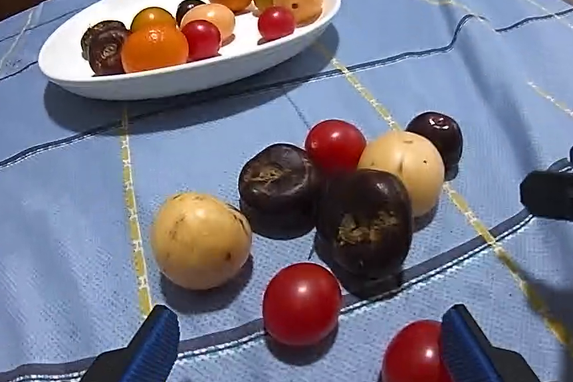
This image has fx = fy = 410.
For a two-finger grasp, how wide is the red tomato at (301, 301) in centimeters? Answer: 2.7 cm
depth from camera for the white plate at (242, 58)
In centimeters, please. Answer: 22.8 cm
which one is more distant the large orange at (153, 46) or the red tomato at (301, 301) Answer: The large orange
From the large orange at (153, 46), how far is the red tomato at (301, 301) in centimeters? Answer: 19.2 cm
